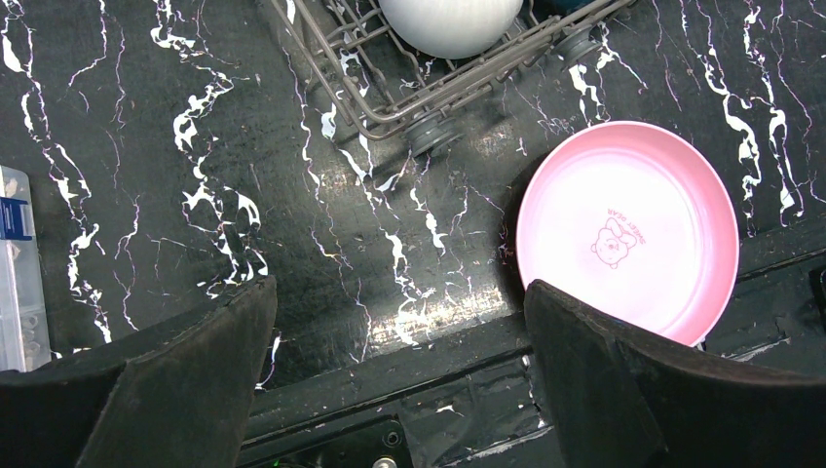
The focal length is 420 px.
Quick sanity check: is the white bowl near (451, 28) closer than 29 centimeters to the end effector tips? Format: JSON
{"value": true}
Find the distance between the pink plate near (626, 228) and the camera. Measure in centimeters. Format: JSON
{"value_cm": 36.1}
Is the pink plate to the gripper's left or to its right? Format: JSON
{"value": "right"}
